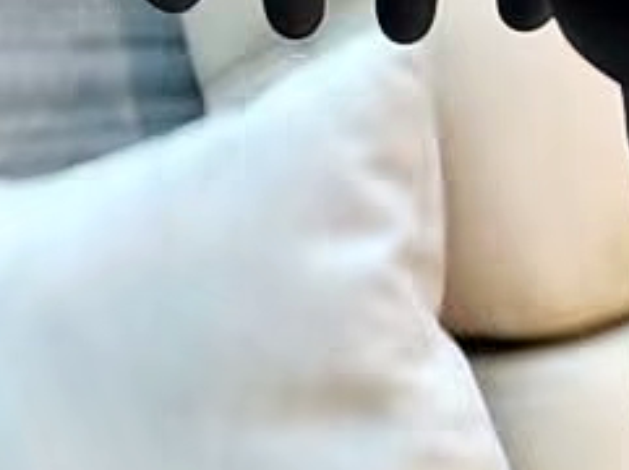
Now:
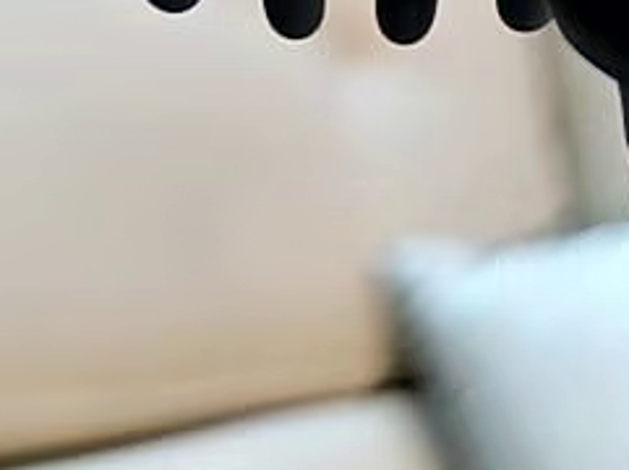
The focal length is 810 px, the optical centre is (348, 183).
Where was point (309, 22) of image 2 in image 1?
on the gripper
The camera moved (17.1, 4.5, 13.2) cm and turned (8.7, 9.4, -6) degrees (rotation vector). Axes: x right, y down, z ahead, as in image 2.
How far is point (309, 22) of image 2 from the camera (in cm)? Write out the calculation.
Same point in image 1: it moves with the camera, so can't triangulate
Estimated depth ≈ 20.1 cm
